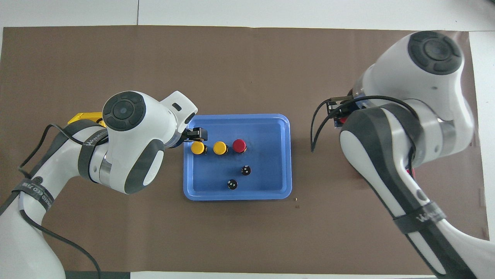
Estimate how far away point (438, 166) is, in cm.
84.6
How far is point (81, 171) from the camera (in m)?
0.455
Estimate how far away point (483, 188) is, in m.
0.841
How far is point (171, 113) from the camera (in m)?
0.539
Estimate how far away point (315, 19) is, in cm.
90.7
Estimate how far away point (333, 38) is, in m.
0.890
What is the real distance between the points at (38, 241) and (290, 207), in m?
0.638
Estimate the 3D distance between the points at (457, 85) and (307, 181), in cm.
55.3
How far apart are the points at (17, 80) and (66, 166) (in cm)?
67.7
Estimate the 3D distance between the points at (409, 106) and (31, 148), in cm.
104.0
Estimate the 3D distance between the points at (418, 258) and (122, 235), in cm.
91.4
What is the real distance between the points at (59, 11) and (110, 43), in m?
0.226
